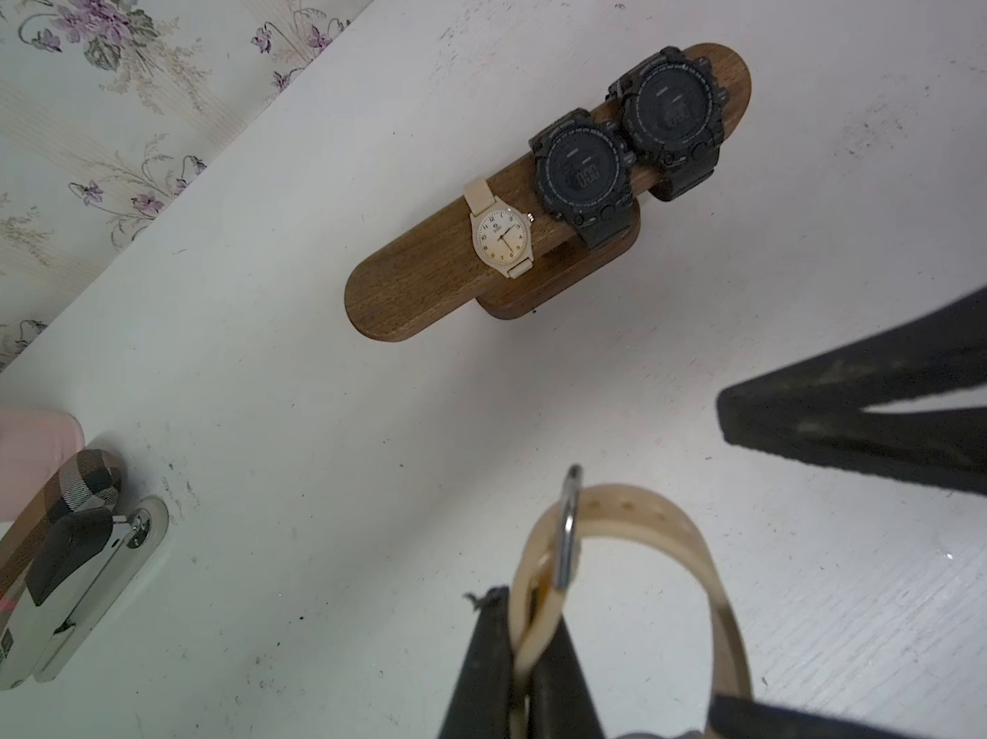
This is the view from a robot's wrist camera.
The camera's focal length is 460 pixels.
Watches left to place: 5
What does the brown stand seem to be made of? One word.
Wood

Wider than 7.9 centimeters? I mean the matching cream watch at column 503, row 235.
no

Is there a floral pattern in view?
Yes, there are purple flowers in the top left corner.

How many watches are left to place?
5 watches

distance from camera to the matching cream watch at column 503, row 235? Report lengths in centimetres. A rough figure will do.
25

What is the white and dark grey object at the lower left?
It is a stapler.

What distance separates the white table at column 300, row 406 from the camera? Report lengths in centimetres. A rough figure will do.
37

